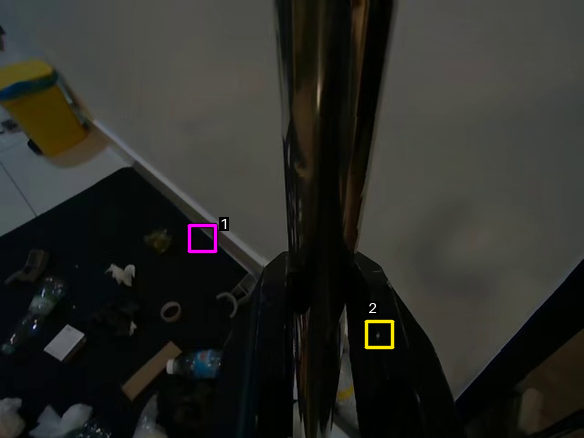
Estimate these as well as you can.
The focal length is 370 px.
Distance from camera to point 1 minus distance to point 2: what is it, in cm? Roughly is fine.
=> 88
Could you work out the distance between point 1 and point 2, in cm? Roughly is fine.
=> 91
